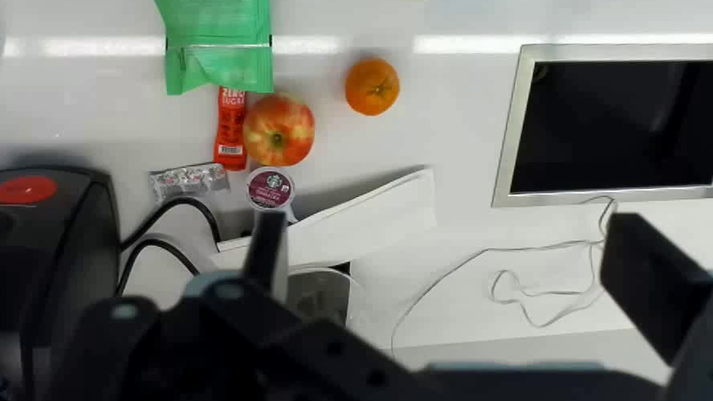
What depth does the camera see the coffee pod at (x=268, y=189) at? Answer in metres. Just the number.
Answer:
0.559
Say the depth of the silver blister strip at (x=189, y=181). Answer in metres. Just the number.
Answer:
0.587
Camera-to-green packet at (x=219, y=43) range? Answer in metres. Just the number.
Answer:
0.500
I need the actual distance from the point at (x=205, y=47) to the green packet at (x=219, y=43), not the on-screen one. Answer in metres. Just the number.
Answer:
0.012
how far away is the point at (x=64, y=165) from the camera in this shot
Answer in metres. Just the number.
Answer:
0.562
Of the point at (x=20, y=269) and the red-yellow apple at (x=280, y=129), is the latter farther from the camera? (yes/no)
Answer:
yes
